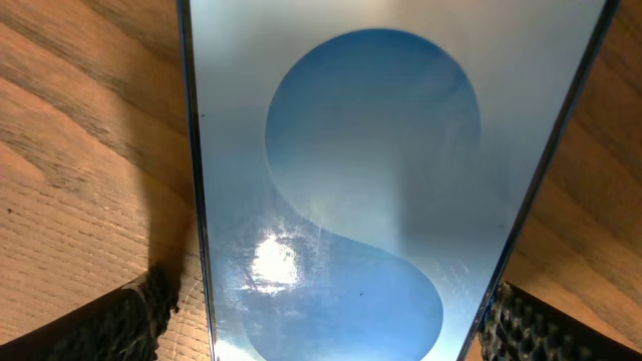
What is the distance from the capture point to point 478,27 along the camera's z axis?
0.065 metres

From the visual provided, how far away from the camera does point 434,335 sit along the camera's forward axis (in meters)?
0.100

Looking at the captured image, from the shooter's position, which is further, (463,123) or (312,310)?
(312,310)

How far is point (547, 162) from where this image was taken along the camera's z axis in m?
0.078

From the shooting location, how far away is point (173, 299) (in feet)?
0.322

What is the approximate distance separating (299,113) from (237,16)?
0.023m

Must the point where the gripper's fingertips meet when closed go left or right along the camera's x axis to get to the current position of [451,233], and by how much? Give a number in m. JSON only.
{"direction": "right", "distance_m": 0.035}

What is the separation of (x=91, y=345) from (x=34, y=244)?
0.041m

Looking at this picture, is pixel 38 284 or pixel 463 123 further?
pixel 38 284

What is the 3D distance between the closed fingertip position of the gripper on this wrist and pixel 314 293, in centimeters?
0.3

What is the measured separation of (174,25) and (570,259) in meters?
0.116

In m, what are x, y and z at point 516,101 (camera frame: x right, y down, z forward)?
(0.042, -0.017, 0.071)

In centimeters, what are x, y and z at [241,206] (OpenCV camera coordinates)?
(-2.1, 0.6, 8.3)

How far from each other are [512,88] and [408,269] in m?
0.052

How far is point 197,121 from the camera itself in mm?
74

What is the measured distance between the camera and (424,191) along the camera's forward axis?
80 millimetres

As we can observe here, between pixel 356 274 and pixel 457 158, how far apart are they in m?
0.041

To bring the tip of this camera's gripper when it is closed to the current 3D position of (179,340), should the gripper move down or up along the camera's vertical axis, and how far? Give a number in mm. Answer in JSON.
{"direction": "down", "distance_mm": 19}

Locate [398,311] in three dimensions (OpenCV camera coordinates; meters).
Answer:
(0.022, 0.038, 0.096)

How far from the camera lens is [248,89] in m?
0.070

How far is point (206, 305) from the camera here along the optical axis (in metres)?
0.099

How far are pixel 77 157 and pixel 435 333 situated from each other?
11.0 centimetres

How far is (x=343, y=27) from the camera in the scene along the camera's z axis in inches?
2.54

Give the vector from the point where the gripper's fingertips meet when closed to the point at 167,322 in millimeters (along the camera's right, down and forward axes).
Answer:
(-48, 11, 6)

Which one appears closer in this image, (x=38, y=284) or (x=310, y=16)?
(x=310, y=16)
